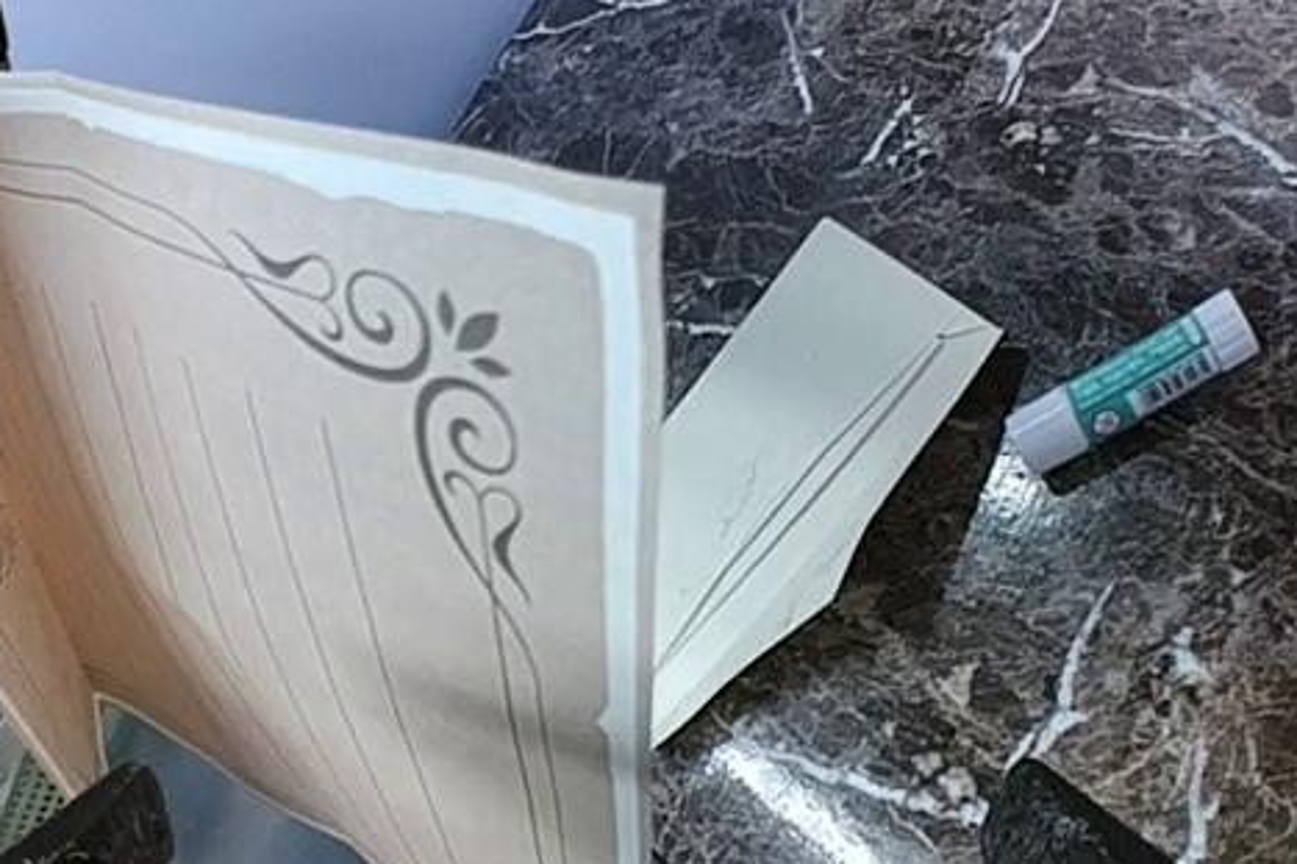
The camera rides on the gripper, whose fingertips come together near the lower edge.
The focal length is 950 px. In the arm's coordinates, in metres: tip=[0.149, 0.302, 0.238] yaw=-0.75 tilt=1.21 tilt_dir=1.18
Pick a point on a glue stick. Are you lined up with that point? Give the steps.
Glue stick: pixel (1128, 387)
Going straight down, the gripper lands at: (1098, 843)
Offset right in the picture ≈ 0.047 m
Offset up in the picture ≈ 0.133 m
Picture right, in the arm's axes = (cos(yaw), sin(yaw)) = (cos(-0.75), sin(-0.75)) = (0.732, -0.682)
Picture up, in the arm's axes = (-sin(yaw), cos(yaw)) = (0.682, 0.732)
Move = offset right * picture right + offset up * picture up = 0.047 * (0.732, -0.682) + 0.133 * (0.682, 0.732) = (0.125, 0.065) m
Target = tip + move = (0.149, 0.302) + (0.125, 0.065) = (0.274, 0.367) m
Distance to move = sqrt(0.125^2 + 0.065^2) = 0.141 m
Lined up (within 0.02 m)? 0.141 >= 0.02, so no
